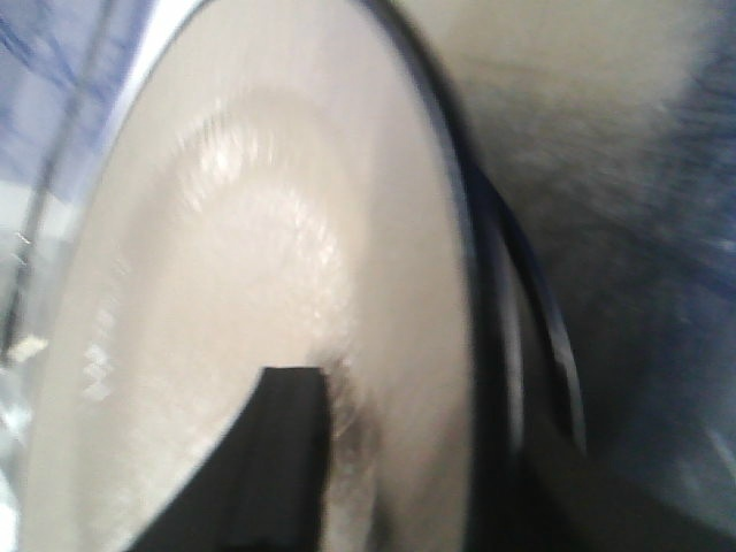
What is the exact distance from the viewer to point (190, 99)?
0.606 feet

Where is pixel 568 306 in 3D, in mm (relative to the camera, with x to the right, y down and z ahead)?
(57, 13, 164)

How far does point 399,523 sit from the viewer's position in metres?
0.094

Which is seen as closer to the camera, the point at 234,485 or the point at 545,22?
the point at 234,485

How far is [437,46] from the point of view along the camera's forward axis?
0.682 feet

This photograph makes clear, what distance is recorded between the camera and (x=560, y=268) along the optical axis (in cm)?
16.8

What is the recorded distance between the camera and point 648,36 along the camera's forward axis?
0.534ft

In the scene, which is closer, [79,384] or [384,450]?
[384,450]

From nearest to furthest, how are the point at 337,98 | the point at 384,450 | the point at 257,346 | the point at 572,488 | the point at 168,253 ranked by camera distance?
the point at 572,488
the point at 384,450
the point at 337,98
the point at 257,346
the point at 168,253

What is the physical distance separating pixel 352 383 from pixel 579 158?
10.2 centimetres

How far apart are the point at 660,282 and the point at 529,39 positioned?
90mm

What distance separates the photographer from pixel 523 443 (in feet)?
0.262

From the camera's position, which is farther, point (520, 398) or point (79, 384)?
point (79, 384)

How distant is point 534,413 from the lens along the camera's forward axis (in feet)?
0.284

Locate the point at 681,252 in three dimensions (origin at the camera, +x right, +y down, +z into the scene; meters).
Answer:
(0.081, -0.002, 0.148)

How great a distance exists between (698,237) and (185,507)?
0.438ft

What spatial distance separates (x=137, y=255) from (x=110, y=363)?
0.042m

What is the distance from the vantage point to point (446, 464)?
0.085 metres

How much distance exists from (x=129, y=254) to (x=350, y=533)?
0.148 metres

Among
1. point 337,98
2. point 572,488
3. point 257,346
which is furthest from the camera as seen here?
point 257,346

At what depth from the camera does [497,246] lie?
85 mm

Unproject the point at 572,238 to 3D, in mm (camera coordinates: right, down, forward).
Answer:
(60, -6, 167)

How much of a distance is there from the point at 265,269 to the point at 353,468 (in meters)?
0.068
